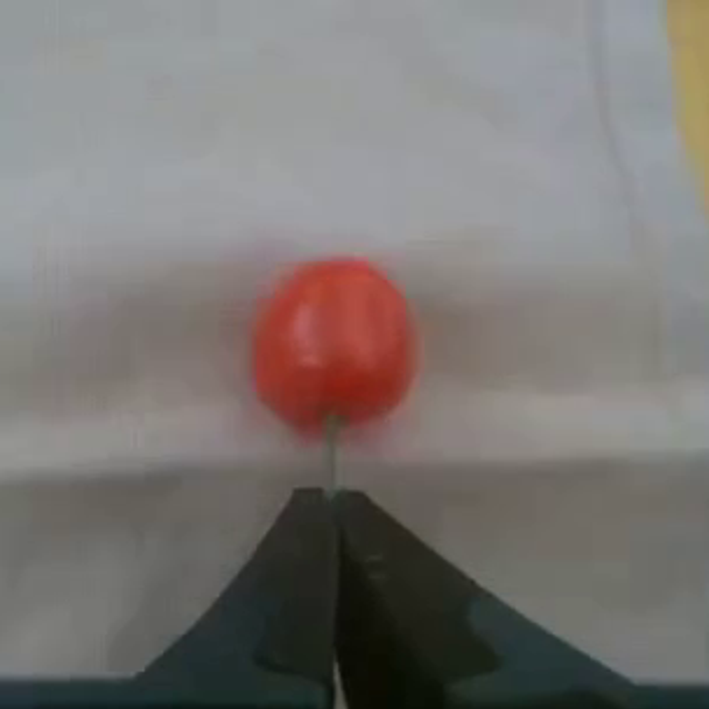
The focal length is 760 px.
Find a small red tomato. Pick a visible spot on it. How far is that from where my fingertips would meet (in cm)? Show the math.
Where the fingertips would meet: pixel (324, 546), depth ≈ 10.9 cm
Small red tomato: pixel (332, 344), depth ≈ 10.8 cm
Ahead = object depth - fingertip depth = 10.8 - 10.9 = -0.1 cm
Right of the fingertips ≈ 0.1 cm
Down from the fingertips ≈ -2.9 cm
Straight-line distance = √(ahead² + right² + down²) = √((-0.1)² + 0.1² + (-2.9)²) = 2.9 cm
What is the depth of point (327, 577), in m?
0.082
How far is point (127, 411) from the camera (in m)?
0.118
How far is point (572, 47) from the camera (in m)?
0.146
